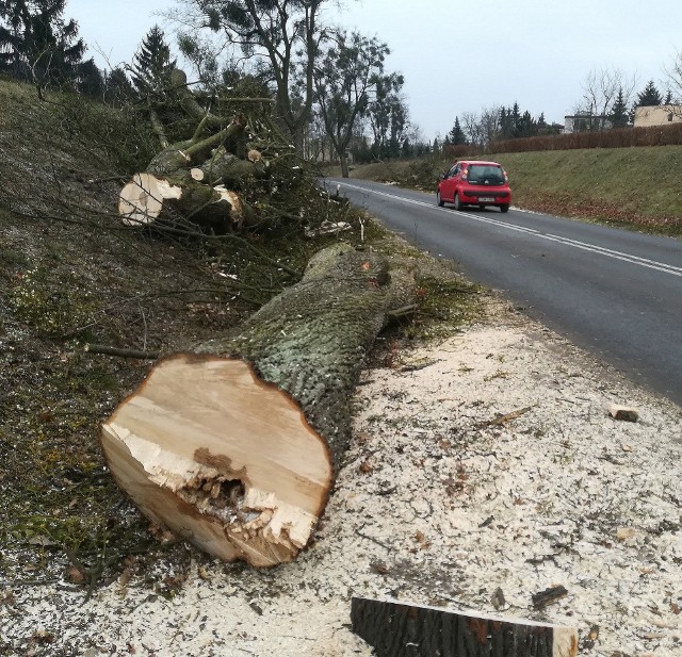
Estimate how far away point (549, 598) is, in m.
2.824
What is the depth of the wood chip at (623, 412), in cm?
418.8
